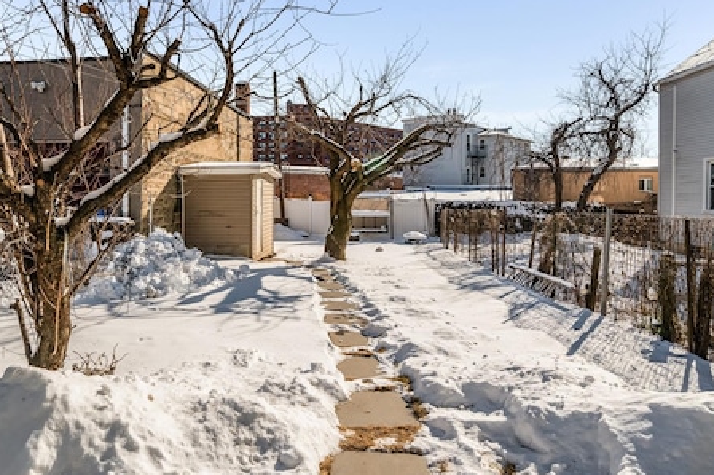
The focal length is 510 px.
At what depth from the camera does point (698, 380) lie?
4.96 meters

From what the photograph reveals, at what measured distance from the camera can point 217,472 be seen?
2.78m

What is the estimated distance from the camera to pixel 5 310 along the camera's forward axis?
6.56 meters

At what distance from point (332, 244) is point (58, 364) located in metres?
10.4

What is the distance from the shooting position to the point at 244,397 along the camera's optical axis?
3.36 metres

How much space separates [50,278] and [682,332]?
649 cm

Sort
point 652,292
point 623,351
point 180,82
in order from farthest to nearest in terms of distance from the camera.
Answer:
point 180,82 → point 652,292 → point 623,351

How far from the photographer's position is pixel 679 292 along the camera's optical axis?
6557 mm

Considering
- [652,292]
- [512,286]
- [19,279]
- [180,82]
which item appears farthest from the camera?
[180,82]

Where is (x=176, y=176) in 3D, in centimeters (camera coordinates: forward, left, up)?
(1287, 466, 158)

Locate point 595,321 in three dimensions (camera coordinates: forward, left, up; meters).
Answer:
(7.08, -3.13, -1.09)

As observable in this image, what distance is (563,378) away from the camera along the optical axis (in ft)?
13.9

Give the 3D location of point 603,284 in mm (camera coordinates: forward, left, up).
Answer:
(7436, -3413, -639)

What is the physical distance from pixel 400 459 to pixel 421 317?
3790 millimetres

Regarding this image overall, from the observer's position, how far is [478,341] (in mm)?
5906

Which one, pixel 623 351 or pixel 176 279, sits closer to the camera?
pixel 623 351

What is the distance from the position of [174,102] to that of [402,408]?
11.5 meters

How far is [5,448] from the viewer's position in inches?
95.5

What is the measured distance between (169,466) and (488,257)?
11740 millimetres

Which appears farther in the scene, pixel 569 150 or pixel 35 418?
pixel 569 150

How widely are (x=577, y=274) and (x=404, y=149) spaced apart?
20.1ft

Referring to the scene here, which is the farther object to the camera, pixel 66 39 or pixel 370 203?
pixel 370 203

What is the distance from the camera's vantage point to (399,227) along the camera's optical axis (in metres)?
21.4
